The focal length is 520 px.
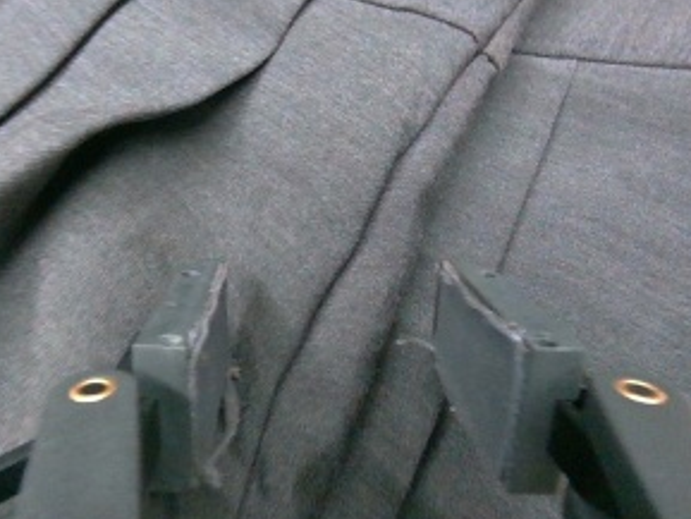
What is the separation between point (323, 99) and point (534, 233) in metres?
0.06

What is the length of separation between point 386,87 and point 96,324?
3.52 inches

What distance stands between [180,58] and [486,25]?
90 mm

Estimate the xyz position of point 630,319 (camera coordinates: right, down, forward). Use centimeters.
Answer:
(5.2, 1.1, 10.1)

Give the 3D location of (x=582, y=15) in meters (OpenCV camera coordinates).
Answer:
(0.071, -0.074, 0.168)

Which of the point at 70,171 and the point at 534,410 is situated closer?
the point at 534,410

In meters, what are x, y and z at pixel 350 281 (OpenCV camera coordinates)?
(0.001, 0.004, 0.104)

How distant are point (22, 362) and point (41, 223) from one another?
0.04 meters

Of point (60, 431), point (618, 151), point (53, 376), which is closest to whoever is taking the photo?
point (60, 431)

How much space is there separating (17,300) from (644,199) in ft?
0.46

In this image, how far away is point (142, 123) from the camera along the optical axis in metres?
0.15

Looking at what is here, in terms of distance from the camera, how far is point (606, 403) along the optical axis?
0.07 meters

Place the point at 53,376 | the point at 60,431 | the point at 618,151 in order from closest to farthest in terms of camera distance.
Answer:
the point at 60,431, the point at 53,376, the point at 618,151

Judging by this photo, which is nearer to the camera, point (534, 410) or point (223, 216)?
point (534, 410)

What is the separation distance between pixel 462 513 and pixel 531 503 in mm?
11

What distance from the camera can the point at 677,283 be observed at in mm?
104

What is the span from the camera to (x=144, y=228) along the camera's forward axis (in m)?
0.12

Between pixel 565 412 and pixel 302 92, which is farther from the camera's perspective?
pixel 302 92

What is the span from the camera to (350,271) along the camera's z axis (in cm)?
10.6

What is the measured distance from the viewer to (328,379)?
0.307 ft

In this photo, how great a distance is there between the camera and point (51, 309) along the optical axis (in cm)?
10.5

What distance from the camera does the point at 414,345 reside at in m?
0.10

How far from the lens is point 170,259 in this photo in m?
0.11
